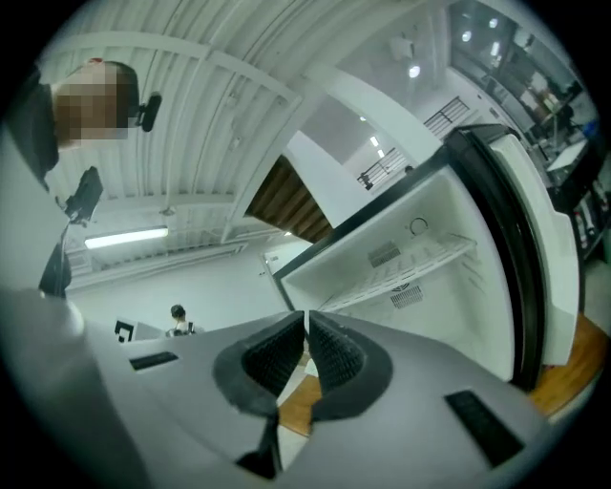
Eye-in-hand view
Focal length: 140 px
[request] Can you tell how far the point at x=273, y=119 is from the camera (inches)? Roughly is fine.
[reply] 53 inches
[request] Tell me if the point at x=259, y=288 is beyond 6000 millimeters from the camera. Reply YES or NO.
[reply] NO
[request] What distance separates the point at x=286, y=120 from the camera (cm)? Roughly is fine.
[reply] 130 centimeters
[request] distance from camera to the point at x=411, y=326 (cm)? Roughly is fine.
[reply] 35 centimeters
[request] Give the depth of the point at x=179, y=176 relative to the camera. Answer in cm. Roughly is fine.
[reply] 139 centimeters
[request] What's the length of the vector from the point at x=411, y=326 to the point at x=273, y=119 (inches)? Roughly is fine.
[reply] 82 inches
